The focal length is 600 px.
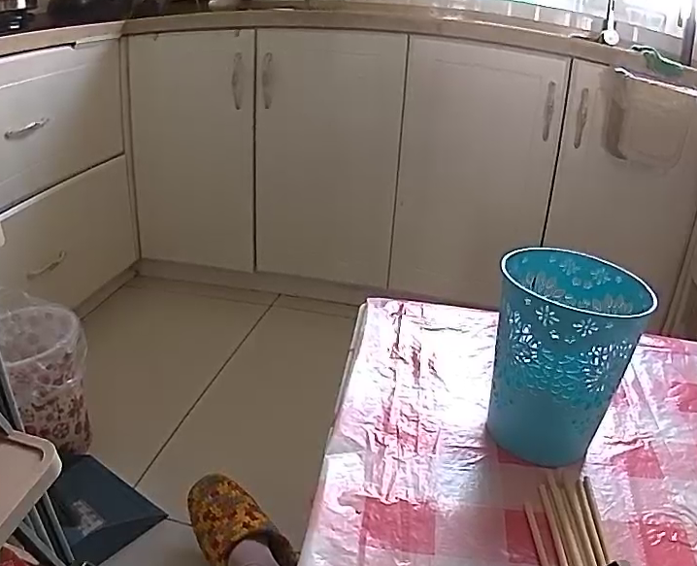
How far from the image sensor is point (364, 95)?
1381 mm

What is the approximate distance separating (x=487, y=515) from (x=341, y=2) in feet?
5.622

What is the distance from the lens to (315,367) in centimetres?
137.5

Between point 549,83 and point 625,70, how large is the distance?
18.3 centimetres

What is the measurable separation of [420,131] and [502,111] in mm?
198

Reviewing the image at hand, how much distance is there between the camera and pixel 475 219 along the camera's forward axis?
1.441m

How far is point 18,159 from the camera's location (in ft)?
3.764

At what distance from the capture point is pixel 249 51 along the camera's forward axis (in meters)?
1.390

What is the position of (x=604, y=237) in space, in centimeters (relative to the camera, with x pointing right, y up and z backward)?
(61.7, 13.0, -136.4)

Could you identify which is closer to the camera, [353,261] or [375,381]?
[375,381]

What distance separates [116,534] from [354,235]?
94.7 centimetres

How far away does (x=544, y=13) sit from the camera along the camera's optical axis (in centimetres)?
167.5

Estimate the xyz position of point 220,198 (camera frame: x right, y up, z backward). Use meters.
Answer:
(-0.339, 0.233, -1.576)

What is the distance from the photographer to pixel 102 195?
1.486 m

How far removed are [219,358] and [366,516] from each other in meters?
1.015

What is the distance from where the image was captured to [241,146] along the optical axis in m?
1.503

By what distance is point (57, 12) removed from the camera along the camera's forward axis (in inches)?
57.13

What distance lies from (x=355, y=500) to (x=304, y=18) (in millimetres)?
1213

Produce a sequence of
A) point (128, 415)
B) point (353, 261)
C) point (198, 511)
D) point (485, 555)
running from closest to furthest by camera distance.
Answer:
point (485, 555)
point (198, 511)
point (128, 415)
point (353, 261)

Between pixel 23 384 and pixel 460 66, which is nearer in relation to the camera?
pixel 23 384

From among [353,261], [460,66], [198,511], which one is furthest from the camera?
[353,261]

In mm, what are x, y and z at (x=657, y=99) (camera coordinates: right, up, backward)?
(627, 406, -1083)

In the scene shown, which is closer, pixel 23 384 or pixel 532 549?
pixel 532 549
